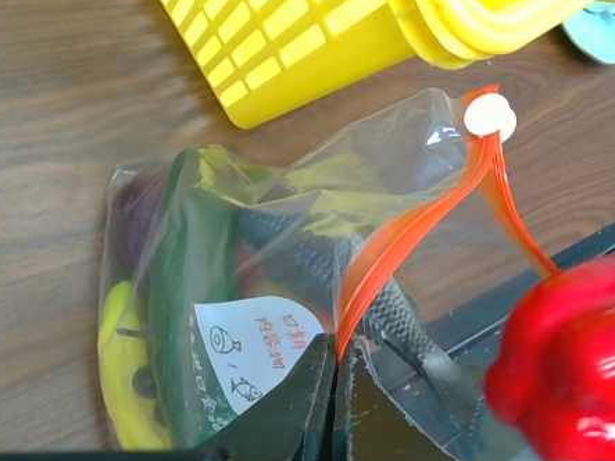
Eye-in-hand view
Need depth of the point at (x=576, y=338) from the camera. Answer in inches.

About 5.4in.

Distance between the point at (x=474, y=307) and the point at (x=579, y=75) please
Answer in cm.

Estimated: 31.6cm.

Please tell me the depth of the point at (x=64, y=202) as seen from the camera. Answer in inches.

I'd estimate 13.0in.

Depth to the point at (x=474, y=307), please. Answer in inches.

Roughly 18.5in from the viewpoint.

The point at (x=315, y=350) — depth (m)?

I'd say 0.131m.

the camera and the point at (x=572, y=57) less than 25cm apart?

no

